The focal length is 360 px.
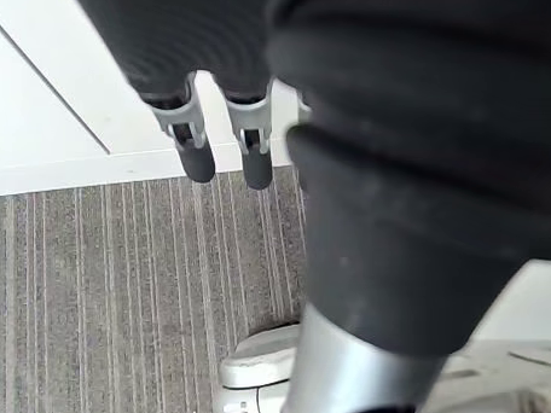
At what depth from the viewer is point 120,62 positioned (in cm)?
10.9

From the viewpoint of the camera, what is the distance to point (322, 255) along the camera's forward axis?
69 millimetres

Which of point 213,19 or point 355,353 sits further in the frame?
point 213,19

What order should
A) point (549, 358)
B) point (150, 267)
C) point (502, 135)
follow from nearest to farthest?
point (502, 135)
point (549, 358)
point (150, 267)

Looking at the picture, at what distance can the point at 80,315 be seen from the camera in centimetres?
62.8

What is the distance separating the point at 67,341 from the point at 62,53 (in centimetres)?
45.1

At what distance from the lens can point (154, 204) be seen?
678 millimetres

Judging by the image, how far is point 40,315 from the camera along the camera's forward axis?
2.070ft

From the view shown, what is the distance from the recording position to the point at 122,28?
91 millimetres

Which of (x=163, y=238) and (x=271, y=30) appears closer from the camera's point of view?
(x=271, y=30)

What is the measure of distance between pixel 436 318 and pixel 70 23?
1.381ft

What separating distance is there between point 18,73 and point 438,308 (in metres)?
0.495

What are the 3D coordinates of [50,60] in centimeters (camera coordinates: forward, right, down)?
(40.9, -23.1, -14.9)

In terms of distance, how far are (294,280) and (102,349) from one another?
0.333 metres

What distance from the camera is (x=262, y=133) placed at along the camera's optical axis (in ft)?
0.565

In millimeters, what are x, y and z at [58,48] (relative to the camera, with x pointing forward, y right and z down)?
(394, -214, -156)

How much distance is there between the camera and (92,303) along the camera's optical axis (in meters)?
0.633

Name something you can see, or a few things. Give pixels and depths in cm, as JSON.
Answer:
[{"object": "floor", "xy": [56, 327], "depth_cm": 62.4}]
